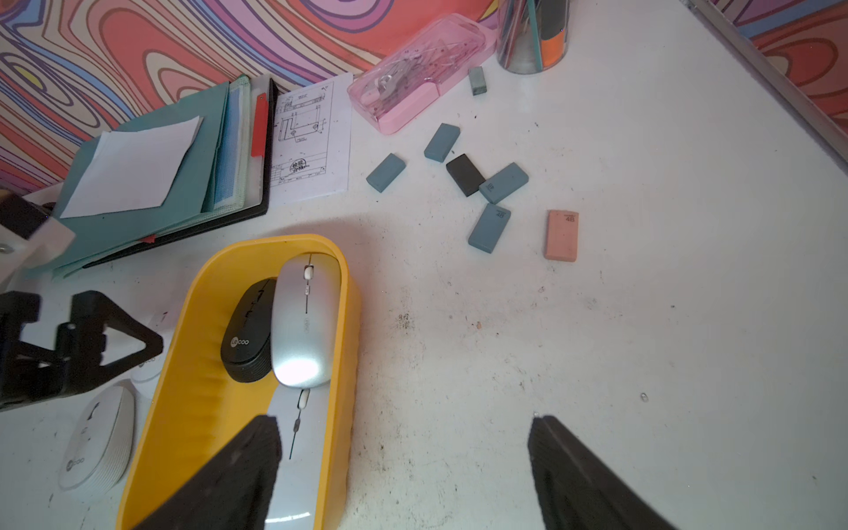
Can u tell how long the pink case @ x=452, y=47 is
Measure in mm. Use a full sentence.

A ruler laid along the pink case @ x=452, y=47 would read about 202 mm.

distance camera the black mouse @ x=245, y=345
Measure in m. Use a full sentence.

The black mouse @ x=245, y=345 has a depth from the camera of 0.288 m.

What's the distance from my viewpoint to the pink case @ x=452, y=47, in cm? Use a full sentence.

The pink case @ x=452, y=47 has a depth from the camera of 41.1 cm.

